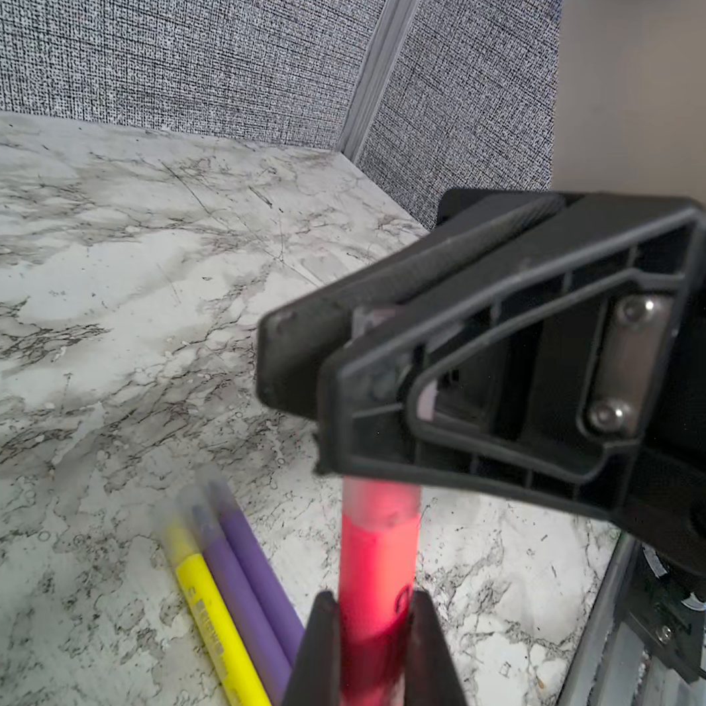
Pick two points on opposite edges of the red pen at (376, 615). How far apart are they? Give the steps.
True size ~ 1.3 cm
Edges: (340, 614), (407, 617)
Size in the image = sqrt((407 - 340)**2 + (617 - 614)**2) = 67 px
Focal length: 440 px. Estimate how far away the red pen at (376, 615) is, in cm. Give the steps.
Distance from the camera = focal length * true size / size in the image = 440 * 1.3 / 67 = 8.5 cm
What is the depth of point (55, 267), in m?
0.350
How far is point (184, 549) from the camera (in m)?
0.241
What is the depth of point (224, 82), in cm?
65.5
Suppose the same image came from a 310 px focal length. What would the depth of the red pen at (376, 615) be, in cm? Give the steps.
Distance from the camera = focal length * true size / size in the image = 310 * 1.3 / 67 = 6.0 cm
